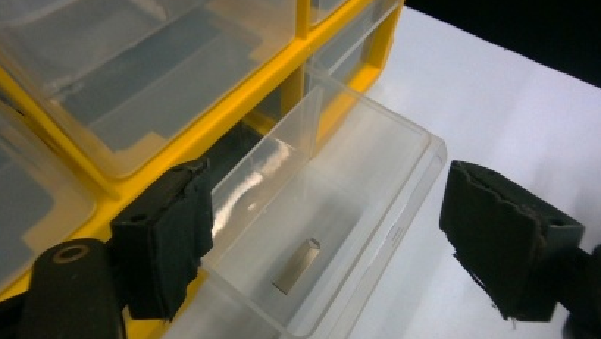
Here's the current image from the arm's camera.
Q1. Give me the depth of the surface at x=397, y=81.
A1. Seen from the camera, the surface at x=397, y=81 lies at a depth of 33.0 centimetres.

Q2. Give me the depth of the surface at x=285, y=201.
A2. Seen from the camera, the surface at x=285, y=201 lies at a depth of 25.1 centimetres.

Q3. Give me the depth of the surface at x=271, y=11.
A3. Seen from the camera, the surface at x=271, y=11 lies at a depth of 14.0 centimetres.

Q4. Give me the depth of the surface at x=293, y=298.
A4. Seen from the camera, the surface at x=293, y=298 lies at a depth of 21.4 centimetres.

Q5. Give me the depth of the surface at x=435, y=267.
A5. Seen from the camera, the surface at x=435, y=267 lies at a depth of 23.0 centimetres.

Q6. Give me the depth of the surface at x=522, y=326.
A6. Seen from the camera, the surface at x=522, y=326 lies at a depth of 21.3 centimetres.

